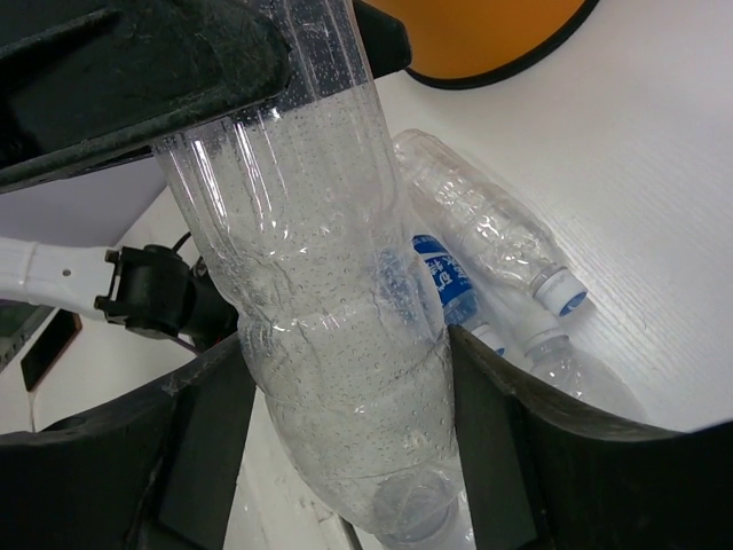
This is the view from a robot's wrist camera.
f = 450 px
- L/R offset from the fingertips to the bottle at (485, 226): 10.0cm right.
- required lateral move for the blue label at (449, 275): Right.
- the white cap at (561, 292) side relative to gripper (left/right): Right.
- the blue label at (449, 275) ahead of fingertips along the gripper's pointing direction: 14.0cm.
